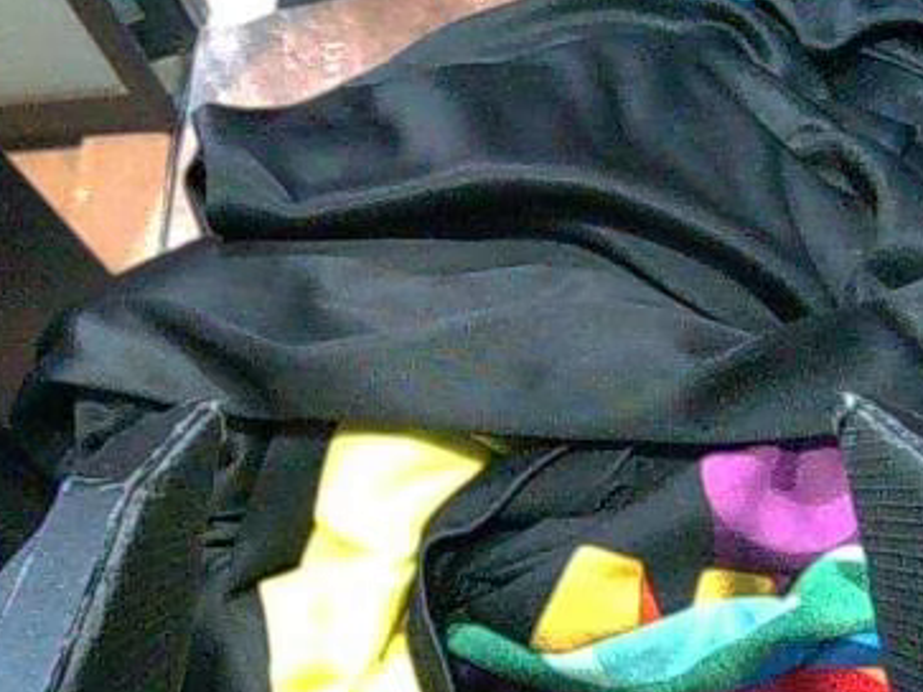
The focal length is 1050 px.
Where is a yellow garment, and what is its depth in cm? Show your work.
Pixel: (596, 601)
Endpoints: (582, 644), (609, 551)
Size in the image = √((609 - 582)² + (644 - 551)²) = 97 px
Physical size ≈ 1.8 cm
Depth = focal length · physical size / size in the image = 1050 · 1.8 / 97 = 19.5 cm
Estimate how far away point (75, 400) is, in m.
0.236
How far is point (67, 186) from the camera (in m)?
1.102
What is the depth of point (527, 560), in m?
0.198
